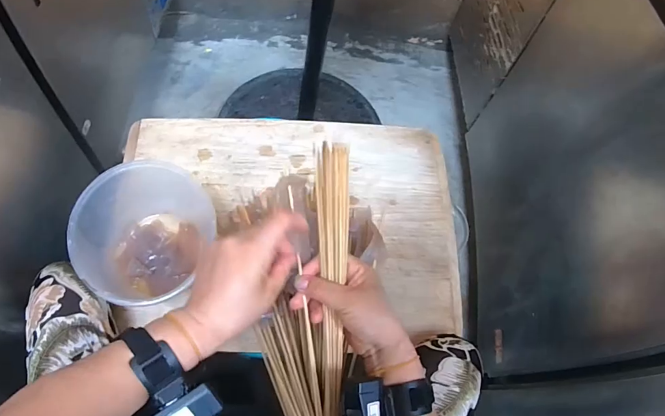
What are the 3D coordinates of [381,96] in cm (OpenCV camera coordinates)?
(14.6, -31.8, 118.0)

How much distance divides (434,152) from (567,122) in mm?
230

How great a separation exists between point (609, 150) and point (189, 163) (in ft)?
2.025

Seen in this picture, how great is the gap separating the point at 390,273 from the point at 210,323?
30.4cm

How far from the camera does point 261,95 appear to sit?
104.7cm

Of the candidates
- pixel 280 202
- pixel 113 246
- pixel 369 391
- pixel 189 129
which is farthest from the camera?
pixel 189 129

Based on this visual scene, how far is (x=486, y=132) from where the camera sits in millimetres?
896

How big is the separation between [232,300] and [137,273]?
233 millimetres

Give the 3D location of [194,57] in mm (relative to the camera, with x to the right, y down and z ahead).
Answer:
(-389, -436, 1110)

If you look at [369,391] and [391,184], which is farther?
[391,184]

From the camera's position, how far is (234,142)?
0.604 metres

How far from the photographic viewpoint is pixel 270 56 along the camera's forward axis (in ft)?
3.767

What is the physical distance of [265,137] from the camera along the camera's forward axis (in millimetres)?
614

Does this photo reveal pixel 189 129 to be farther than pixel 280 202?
Yes

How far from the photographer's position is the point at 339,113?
3.445 feet

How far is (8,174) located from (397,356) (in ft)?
1.626

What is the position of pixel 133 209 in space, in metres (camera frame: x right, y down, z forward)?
(-0.257, 0.002, 0.503)

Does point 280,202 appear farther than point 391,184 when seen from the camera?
No

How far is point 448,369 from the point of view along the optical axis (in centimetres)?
41.5

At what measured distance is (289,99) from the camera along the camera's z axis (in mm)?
1048

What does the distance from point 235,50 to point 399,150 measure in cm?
72.1

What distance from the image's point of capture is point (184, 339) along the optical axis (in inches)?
12.16

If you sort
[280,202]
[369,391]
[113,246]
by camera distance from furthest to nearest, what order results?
[113,246], [280,202], [369,391]
